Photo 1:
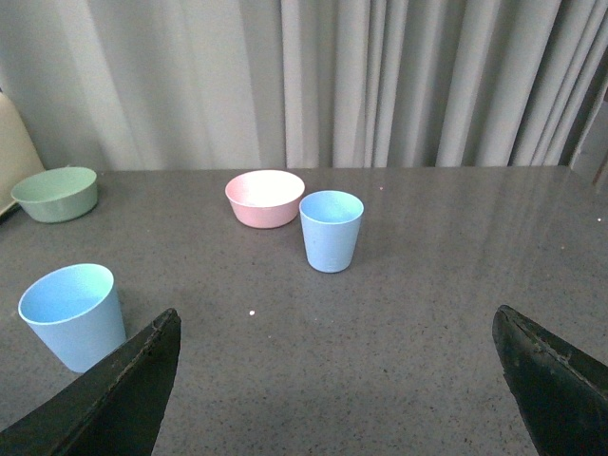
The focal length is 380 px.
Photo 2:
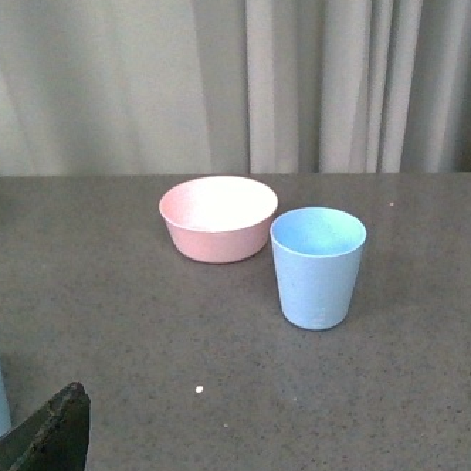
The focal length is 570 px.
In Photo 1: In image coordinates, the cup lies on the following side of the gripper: left.
